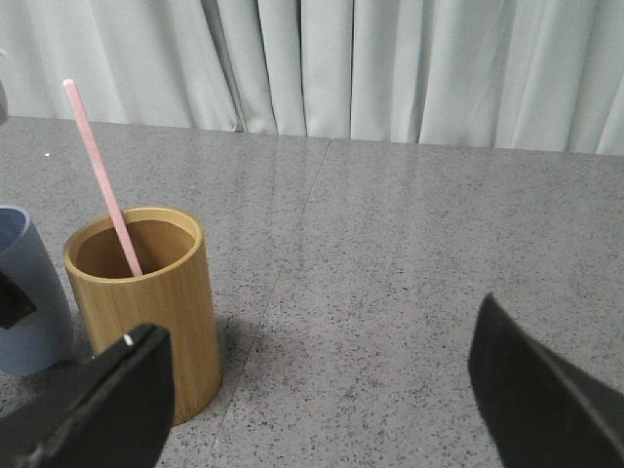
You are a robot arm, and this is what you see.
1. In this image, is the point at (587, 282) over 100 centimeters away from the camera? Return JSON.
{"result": false}
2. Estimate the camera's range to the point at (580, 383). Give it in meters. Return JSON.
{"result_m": 0.081}
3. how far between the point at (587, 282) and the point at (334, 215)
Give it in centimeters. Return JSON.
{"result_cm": 26.7}
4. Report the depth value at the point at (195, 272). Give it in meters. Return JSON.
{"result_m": 0.291}
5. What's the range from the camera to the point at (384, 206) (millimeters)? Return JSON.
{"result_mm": 588}
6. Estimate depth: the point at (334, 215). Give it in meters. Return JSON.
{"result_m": 0.571}
